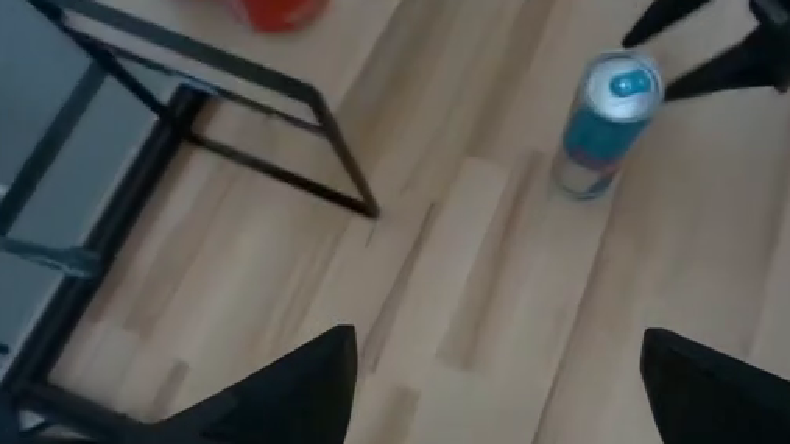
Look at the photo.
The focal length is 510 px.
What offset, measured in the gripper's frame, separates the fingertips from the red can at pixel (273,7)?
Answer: Left: 12.2 cm; up: 9.9 cm; forward: 22.5 cm.
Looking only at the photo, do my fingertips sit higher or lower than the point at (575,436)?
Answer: Higher.
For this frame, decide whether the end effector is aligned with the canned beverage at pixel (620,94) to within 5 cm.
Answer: No.
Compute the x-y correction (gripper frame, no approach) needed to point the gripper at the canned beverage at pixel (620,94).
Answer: Right: 8.4 cm; up: 5.1 cm.
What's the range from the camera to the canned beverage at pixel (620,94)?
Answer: About 30.8 cm.
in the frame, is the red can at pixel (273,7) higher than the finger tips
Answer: Yes.
